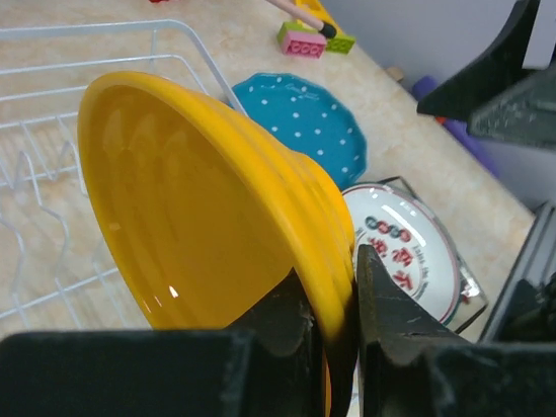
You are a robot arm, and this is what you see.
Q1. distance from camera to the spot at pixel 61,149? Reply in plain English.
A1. The distance from the camera to the spot at pixel 61,149 is 47 cm.

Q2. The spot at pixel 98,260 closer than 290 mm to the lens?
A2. nope

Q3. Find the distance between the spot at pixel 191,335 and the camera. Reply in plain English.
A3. Measured from the camera, the spot at pixel 191,335 is 4 cm away.

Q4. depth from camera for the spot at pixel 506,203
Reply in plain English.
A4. Along the camera's viewing axis, the spot at pixel 506,203 is 69 cm out.

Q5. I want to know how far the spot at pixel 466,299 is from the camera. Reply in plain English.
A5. The distance from the camera to the spot at pixel 466,299 is 53 cm.

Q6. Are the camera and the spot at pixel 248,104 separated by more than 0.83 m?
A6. nope

